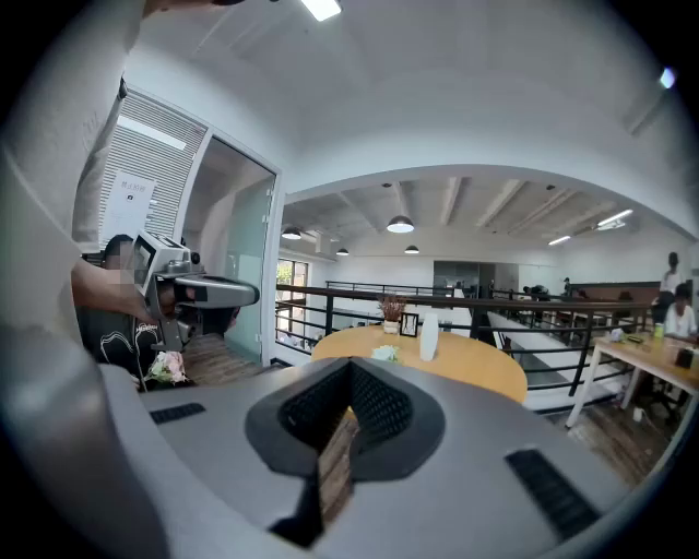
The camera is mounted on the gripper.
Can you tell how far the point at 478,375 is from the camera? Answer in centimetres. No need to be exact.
44 cm
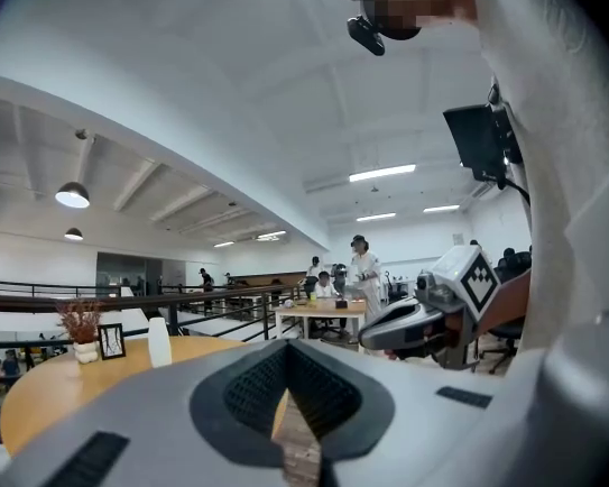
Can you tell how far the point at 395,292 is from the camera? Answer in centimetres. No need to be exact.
452 cm
